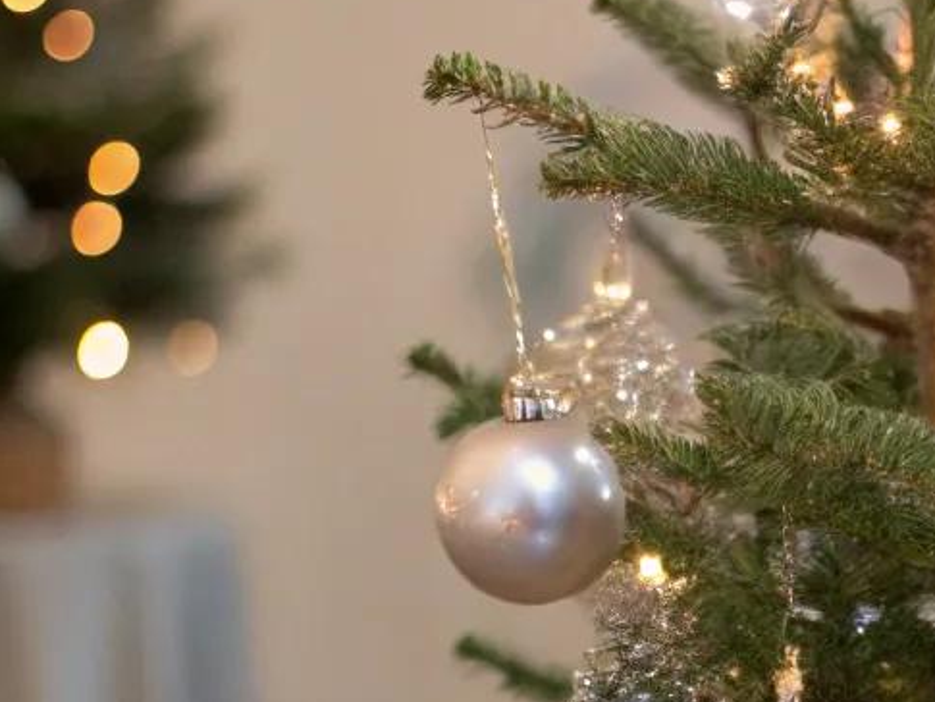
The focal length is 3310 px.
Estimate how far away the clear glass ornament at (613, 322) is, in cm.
148.4
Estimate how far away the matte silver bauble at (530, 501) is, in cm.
127.6
